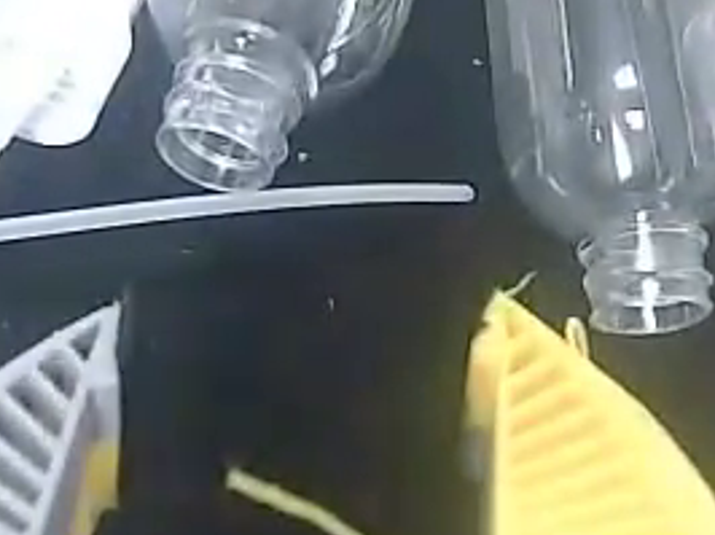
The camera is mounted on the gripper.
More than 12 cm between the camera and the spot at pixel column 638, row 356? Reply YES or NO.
YES
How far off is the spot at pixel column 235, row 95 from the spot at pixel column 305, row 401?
5.3 cm
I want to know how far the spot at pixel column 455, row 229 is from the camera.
21.6 cm
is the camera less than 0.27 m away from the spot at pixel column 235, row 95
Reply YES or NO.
YES
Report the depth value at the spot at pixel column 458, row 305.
21.0 cm
